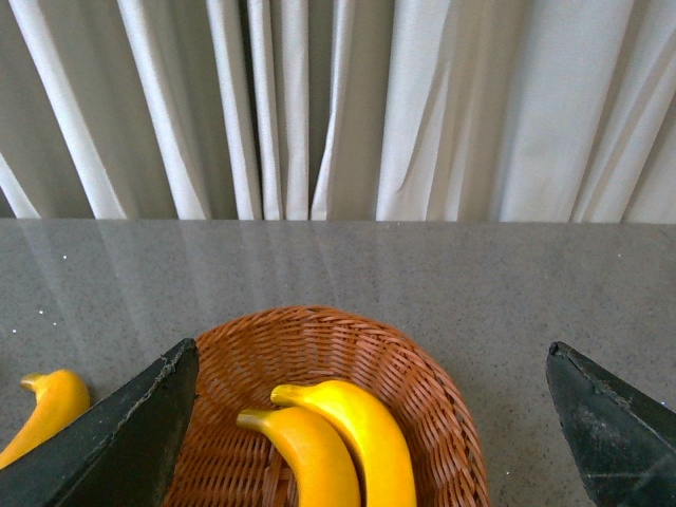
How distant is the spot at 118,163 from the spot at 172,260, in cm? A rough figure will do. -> 19 cm
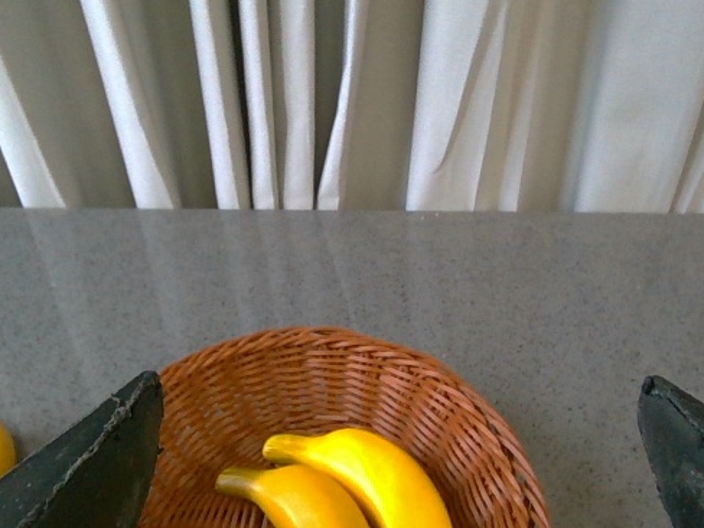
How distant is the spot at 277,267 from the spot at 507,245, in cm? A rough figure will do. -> 23 cm
